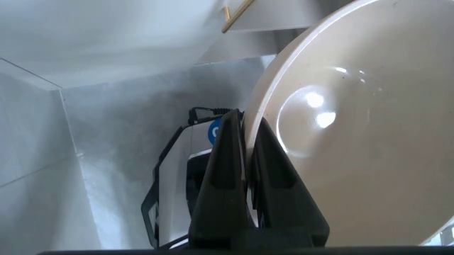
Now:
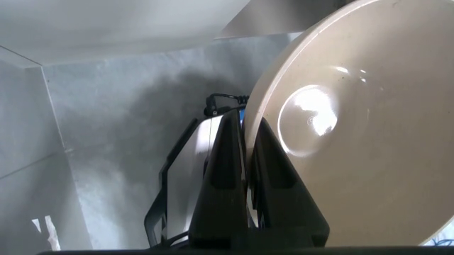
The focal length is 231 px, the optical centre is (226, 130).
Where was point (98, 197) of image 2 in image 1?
[103, 194]
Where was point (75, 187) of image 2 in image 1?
[84, 184]
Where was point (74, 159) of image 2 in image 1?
[84, 162]
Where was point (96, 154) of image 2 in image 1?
[101, 158]
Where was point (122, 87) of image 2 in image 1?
[123, 103]
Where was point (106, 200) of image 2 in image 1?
[109, 196]
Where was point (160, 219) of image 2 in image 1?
[154, 206]
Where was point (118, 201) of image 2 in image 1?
[120, 197]
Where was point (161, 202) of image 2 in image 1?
[154, 192]
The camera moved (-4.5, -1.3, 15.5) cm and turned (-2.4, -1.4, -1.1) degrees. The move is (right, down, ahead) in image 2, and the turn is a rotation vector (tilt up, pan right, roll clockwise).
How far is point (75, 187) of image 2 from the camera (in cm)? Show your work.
Match in image 1: (84, 184)
Lens distortion: small
With the camera's turn undone = (84, 184) rotated by (2.4, 1.4, 1.1) degrees = (92, 171)
Shift in x = 92 - 75 = 17 px
Pixels from centre = 92 - 226 = -134 px
Depth = (focal length * move right - pixels from centre * move ahead) / shift = (231 * (-4.5) - (-134) * 15.5) / 17 = (-1039.5 - (-2077)) / 17 = 1037.5 / 17 = 61.0 cm
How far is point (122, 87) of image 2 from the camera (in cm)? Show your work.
Match in image 1: (123, 103)
Lens distortion: small
With the camera's turn undone = (123, 103) rotated by (2.4, 1.4, 1.1) degrees = (130, 92)
Shift in x = 130 - 122 = 8 px, too small to triangulate
Estimated depth ~ 61.3 cm
